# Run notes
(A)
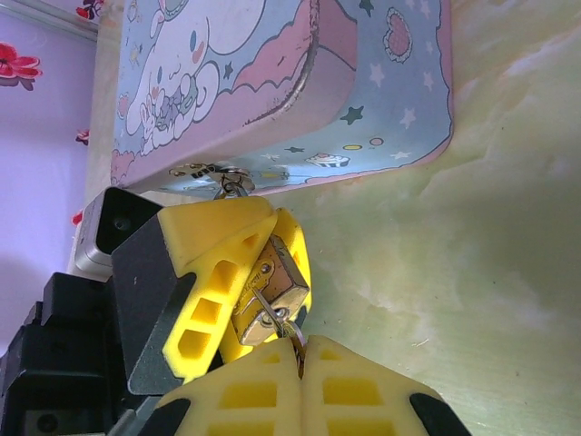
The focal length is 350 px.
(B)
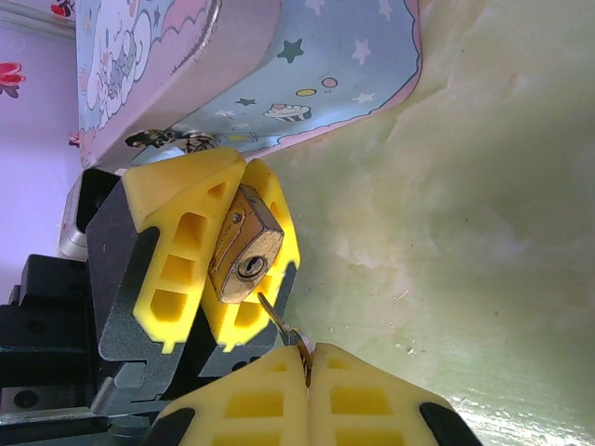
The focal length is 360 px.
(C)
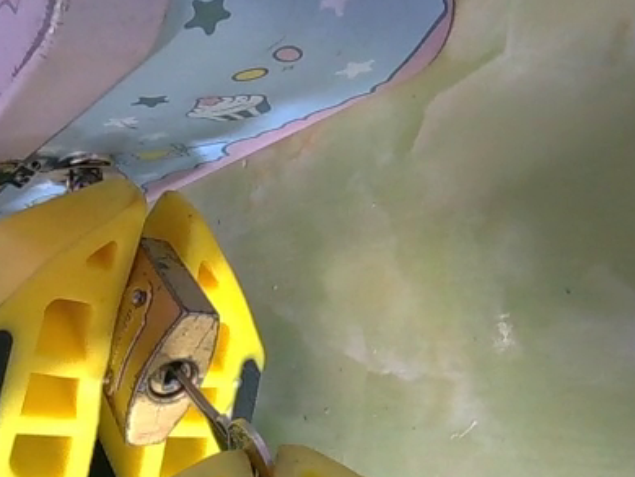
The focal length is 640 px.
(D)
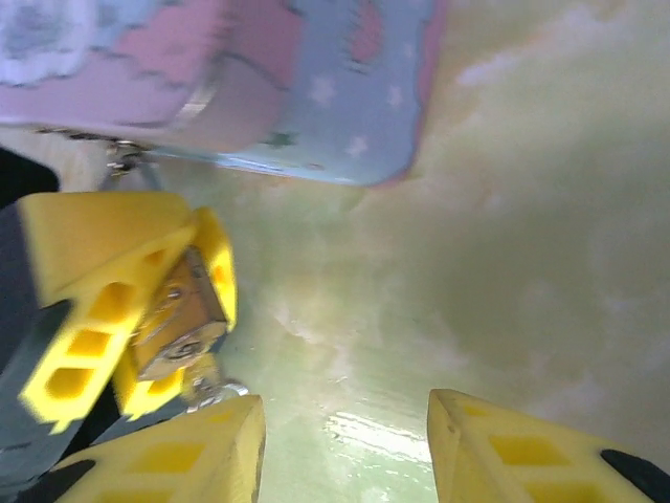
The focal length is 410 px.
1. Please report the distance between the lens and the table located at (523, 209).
I'd say 10.4 cm.
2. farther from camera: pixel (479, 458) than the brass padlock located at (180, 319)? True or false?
false
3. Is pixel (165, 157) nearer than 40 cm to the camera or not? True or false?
true
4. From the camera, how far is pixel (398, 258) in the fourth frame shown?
That's 12.4 cm.
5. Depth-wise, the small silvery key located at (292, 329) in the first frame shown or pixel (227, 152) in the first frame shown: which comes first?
The small silvery key located at (292, 329) in the first frame shown is the nearer one.
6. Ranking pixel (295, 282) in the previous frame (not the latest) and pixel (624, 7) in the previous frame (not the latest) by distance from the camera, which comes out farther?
The more distant is pixel (295, 282) in the previous frame (not the latest).
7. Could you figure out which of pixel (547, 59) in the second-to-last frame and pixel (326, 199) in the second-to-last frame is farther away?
That would be pixel (326, 199) in the second-to-last frame.
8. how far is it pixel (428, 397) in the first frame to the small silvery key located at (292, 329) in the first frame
It comes to 4.3 cm.
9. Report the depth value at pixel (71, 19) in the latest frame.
It's roughly 9.4 cm from the lens.
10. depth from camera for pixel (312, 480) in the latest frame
Maybe 14.0 cm.
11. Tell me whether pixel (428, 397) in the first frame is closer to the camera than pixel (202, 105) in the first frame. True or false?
true
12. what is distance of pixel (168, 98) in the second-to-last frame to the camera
The depth is 11.8 cm.
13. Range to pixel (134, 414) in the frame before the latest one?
Its depth is about 10.8 cm.
